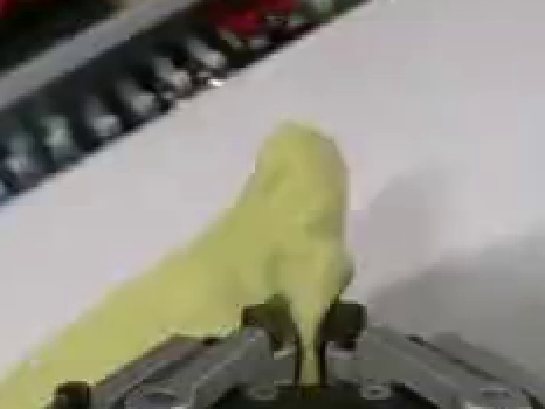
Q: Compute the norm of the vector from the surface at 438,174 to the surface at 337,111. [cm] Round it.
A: about 11 cm
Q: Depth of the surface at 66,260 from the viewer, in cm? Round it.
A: about 46 cm
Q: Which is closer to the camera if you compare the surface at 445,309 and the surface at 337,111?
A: the surface at 445,309
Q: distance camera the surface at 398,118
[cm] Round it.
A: about 43 cm
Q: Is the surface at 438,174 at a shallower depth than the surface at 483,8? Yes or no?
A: yes
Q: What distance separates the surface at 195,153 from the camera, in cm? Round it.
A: about 50 cm
